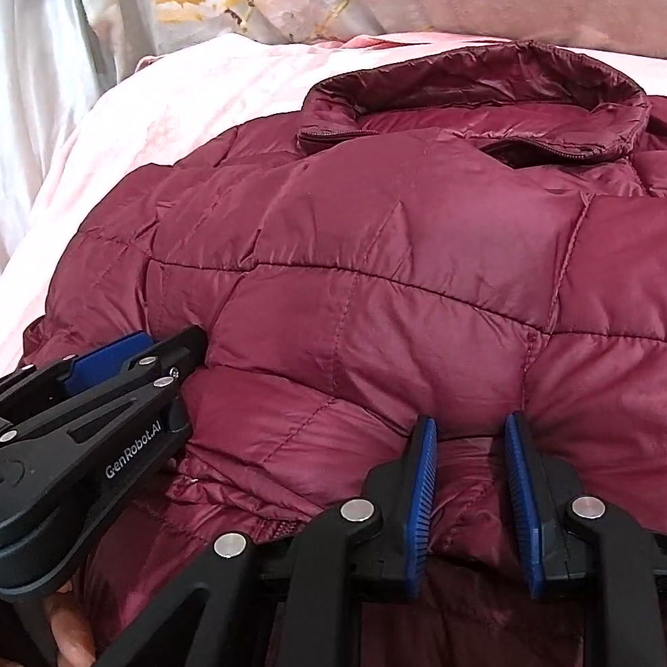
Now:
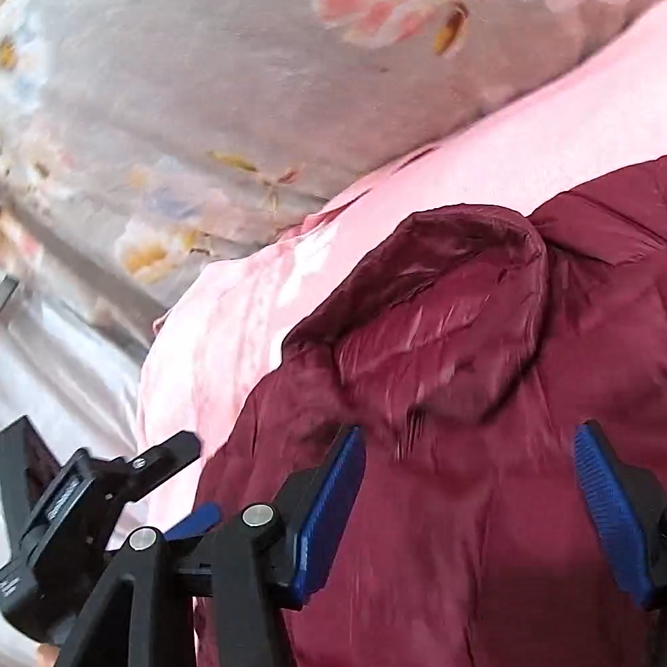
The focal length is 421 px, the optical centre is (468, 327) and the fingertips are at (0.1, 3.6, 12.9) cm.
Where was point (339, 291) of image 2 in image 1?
[421, 61]
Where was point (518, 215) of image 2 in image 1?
[634, 80]
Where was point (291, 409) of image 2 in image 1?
[290, 142]
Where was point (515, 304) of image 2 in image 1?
[615, 122]
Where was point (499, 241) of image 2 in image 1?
[600, 92]
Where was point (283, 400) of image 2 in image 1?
[279, 137]
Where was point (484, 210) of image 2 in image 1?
[604, 65]
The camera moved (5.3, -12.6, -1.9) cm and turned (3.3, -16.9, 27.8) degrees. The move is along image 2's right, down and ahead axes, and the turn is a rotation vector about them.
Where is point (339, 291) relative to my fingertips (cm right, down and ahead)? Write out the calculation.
Same point in image 1: (421, 61)
Lens distortion: too large to triangulate
Depth by eye ≈ 29.5 cm
Right of the camera ≈ -9.4 cm
Down from the camera ≈ -2.6 cm
From the fingertips = (right, down, depth) − fingertips = (-9.4, -2.6, 29.5) − (0.1, 3.6, 12.9) = (-9.5, -6.2, 16.6) cm
Between the fingers? no
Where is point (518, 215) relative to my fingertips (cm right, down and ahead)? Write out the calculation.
Same point in image 1: (634, 80)
Lens distortion: too large to triangulate
Depth by eye ≈ 21.5 cm
Right of the camera ≈ 2.6 cm
Down from the camera ≈ -5.9 cm
From the fingertips = (right, down, depth) − fingertips = (2.6, -5.9, 21.5) − (0.1, 3.6, 12.9) = (2.5, -9.5, 8.6) cm
Between the fingers? no
